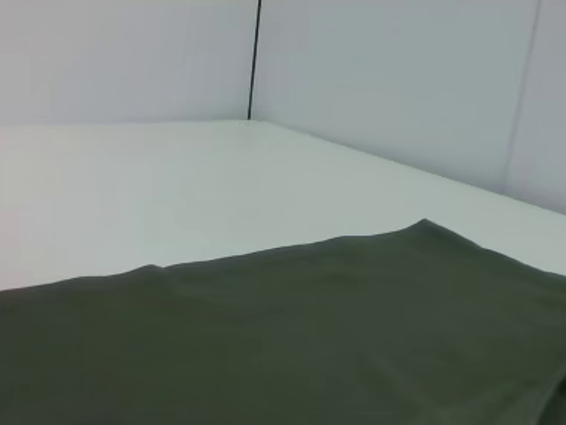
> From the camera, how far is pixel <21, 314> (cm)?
50.7 cm
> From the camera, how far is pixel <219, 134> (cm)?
110.9 cm
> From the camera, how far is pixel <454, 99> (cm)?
102.1 cm
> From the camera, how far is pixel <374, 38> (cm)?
109.1 cm
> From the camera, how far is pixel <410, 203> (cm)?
89.0 cm
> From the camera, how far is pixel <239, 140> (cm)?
108.3 cm
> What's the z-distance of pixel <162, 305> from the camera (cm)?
54.6 cm
